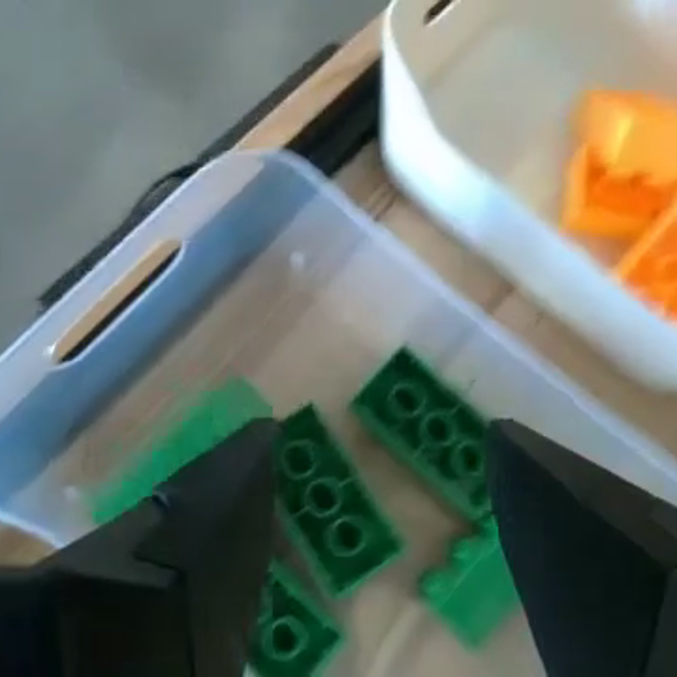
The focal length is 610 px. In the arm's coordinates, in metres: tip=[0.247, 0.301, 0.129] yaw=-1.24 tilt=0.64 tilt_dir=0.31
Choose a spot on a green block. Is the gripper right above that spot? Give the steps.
Green block: pixel (339, 527)
Going straight down, the gripper lands at: (361, 489)
Offset right in the picture ≈ -0.008 m
Offset up in the picture ≈ -0.013 m
Picture right, in the arm's axes = (cos(yaw), sin(yaw)) = (cos(-1.24), sin(-1.24)) = (0.325, -0.946)
Picture up, in the arm's axes = (-sin(yaw), cos(yaw)) = (0.946, 0.325)
Move = offset right × picture right + offset up × picture up = -0.008 × (0.325, -0.946) + (-0.013) × (0.946, 0.325) = (-0.015, 0.003) m
New position = tip + move = (0.247, 0.301) + (-0.015, 0.003) = (0.232, 0.304) m
Distance to move = √((-0.015)² + 0.003²) = 0.015 m
Lined up (within 0.02 m)? 0.015 < 0.02, so yes
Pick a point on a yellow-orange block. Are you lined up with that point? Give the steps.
Yellow-orange block: pixel (644, 134)
Going straight down, the gripper lands at: (361, 489)
Offset right in the picture ≈ 0.106 m
Offset up in the picture ≈ 0.128 m
Picture right, in the arm's axes = (cos(yaw), sin(yaw)) = (cos(-1.24), sin(-1.24)) = (0.325, -0.946)
Picture up, in the arm's axes = (-sin(yaw), cos(yaw)) = (0.946, 0.325)
Move = offset right × picture right + offset up × picture up = 0.106 × (0.325, -0.946) + 0.128 × (0.946, 0.325) = (0.156, -0.059) m
New position = tip + move = (0.247, 0.301) + (0.156, -0.059) = (0.403, 0.242) m
Distance to move = √(0.156² + (-0.059)²) = 0.167 m
Lined up (within 0.02 m)? 0.167 ≥ 0.02, so no
